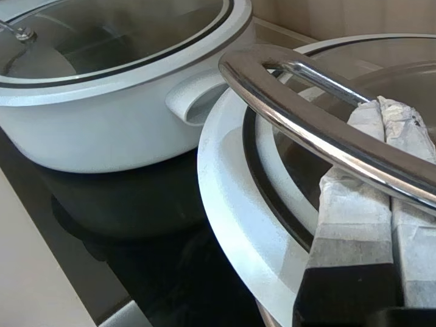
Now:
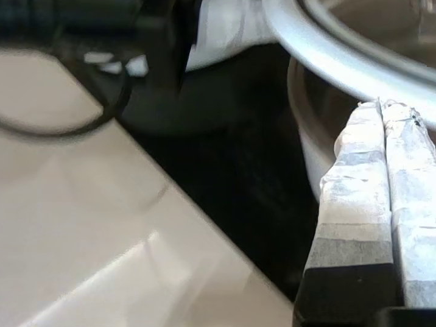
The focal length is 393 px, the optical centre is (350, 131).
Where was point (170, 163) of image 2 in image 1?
[99, 305]
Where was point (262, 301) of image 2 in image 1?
out of view
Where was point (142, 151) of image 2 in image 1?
[66, 286]
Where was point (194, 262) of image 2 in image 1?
out of view
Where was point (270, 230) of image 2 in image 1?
out of view
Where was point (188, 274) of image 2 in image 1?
out of view
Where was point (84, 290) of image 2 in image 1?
out of view
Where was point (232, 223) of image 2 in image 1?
out of view
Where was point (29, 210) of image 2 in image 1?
out of view
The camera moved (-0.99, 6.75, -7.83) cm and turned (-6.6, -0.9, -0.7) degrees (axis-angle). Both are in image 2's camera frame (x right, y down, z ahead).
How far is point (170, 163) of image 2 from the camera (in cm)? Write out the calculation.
Same point in image 1: (99, 305)
Lens distortion: small
Without the rotation = (99, 305) rotated by (6.6, 0.9, 0.7) degrees = (116, 249)
Parallax in y = 249 − 163 = 86 px
Pixels from centre = 249 − 131 = 118 px
Depth = (focal length × move down − pixels from centre × move ahead) / parallax = (393 × 6.75 − 118 × (-7.83)) / 86 = (2652.75 − (-923.94)) / 86 = 3576.69 / 86 = 41.6 cm
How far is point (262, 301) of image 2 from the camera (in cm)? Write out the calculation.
Same point in image 1: out of view, so can't triangulate
Estimated depth ≈ 29.4 cm
